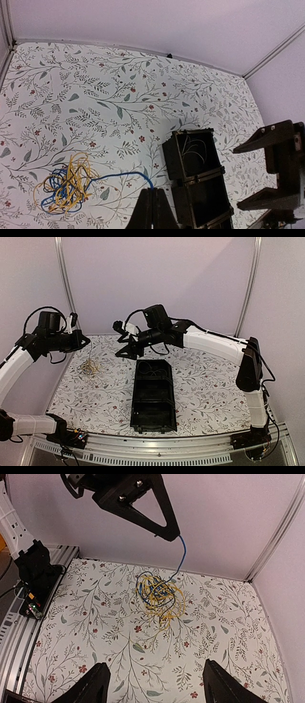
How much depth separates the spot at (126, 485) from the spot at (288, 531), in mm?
306 mm.
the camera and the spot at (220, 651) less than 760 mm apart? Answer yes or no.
Yes.
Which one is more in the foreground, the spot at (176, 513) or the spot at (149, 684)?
The spot at (149, 684).
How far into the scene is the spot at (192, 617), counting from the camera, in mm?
440 mm.
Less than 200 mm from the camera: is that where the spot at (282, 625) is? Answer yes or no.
No.
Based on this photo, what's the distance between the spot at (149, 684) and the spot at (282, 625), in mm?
486 mm.
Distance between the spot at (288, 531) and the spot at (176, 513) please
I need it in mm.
424 mm.
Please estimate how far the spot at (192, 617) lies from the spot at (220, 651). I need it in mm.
125 mm.
